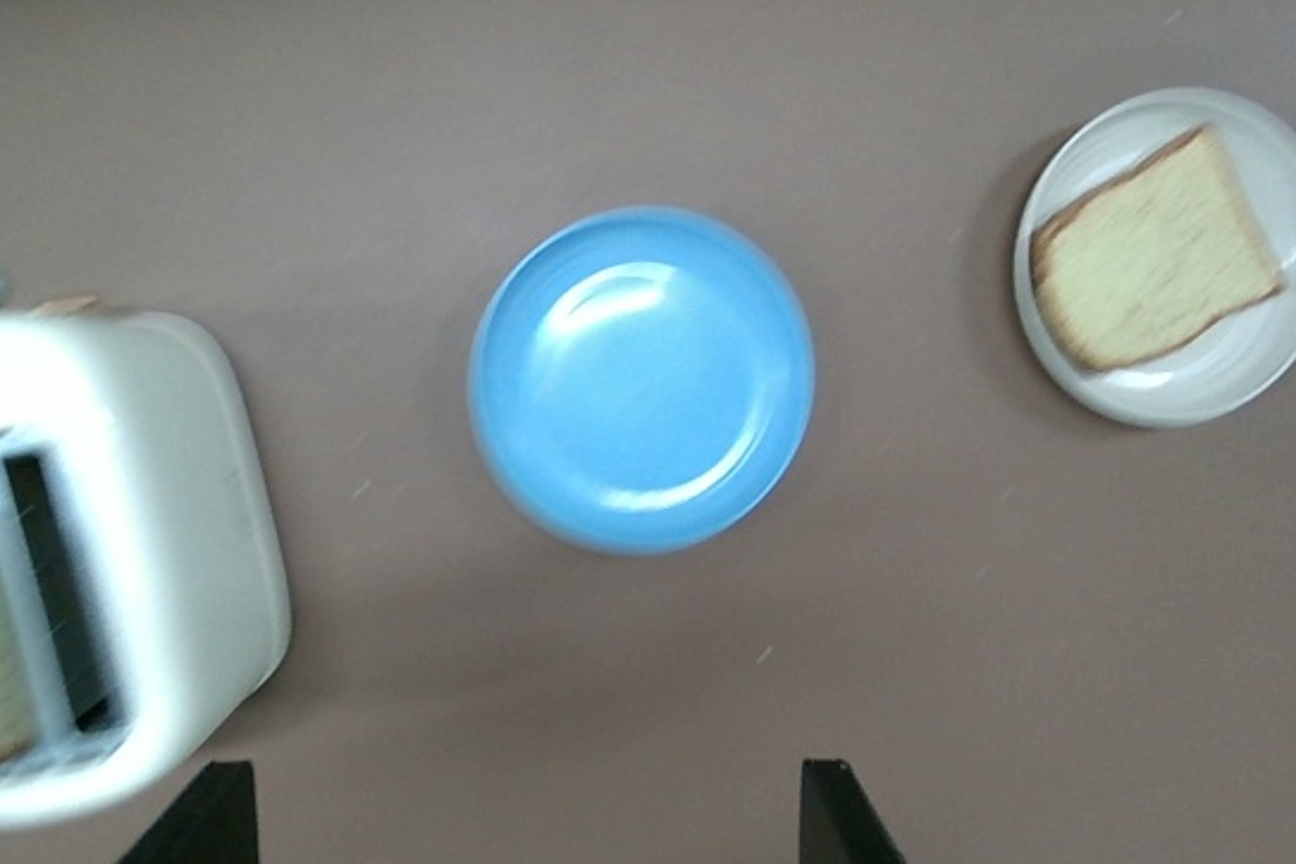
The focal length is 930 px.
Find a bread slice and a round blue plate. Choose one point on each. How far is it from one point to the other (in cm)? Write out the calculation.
Bread slice: at (1151, 254), depth ≈ 57.1 cm
Round blue plate: at (643, 366), depth ≈ 55.6 cm
Gap in the image plane ≈ 32.5 cm
Depth gap = 57.1 − 55.6 = 1.5 cm
Total distance = √(gap in the image plane² + depth gap²) = √(32.5² + 1.5²) = 32.5 cm
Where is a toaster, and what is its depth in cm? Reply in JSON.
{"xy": [87, 437], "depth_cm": 39.3}
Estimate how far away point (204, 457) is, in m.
0.476
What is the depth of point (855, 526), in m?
0.580
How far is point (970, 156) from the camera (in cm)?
56.8
